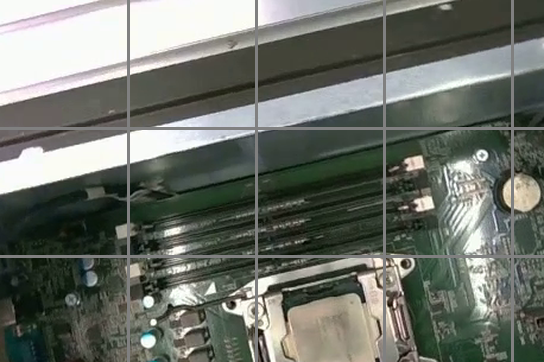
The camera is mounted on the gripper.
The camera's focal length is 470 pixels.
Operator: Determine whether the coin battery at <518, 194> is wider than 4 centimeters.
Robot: No.
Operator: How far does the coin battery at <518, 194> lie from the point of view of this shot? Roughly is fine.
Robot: 24 centimeters.
